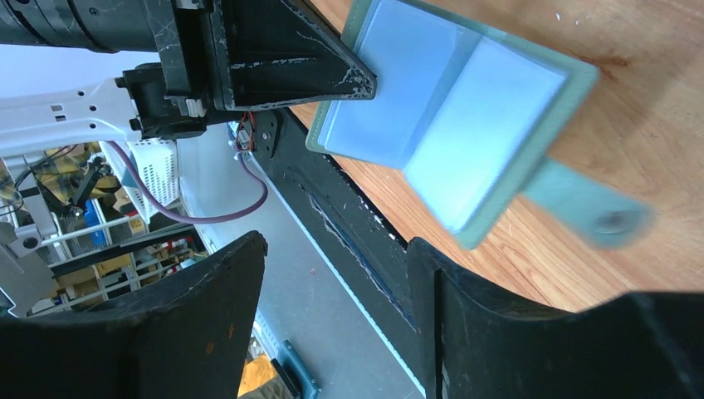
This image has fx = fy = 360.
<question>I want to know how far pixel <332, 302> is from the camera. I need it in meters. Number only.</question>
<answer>0.482</answer>
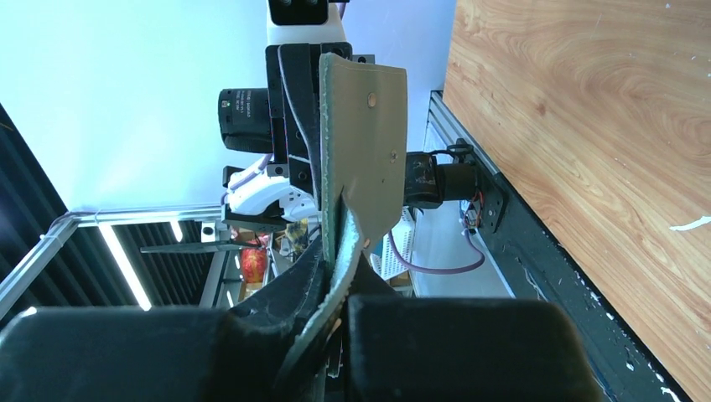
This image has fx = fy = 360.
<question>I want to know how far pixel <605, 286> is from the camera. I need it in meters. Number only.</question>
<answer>0.337</answer>
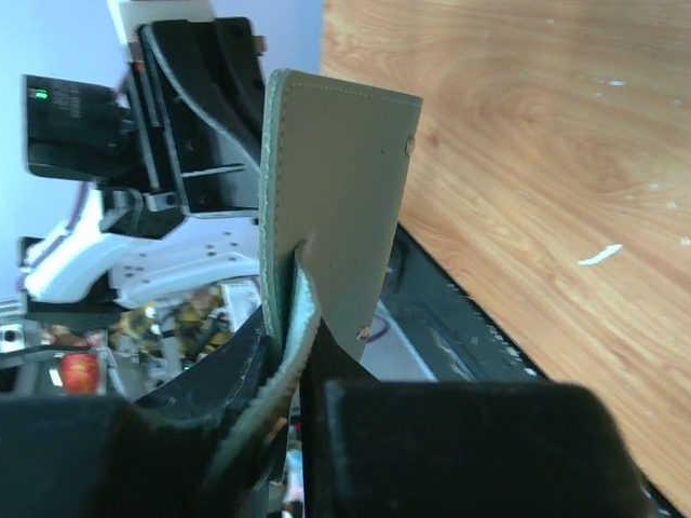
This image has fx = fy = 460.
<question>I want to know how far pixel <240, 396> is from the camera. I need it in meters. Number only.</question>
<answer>0.078</answer>
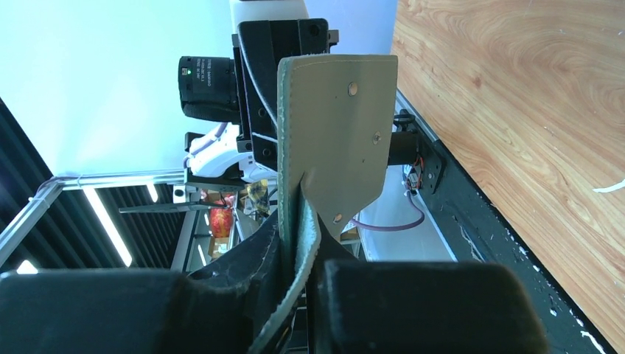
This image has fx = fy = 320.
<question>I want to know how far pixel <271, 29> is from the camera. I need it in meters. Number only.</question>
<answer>0.218</answer>
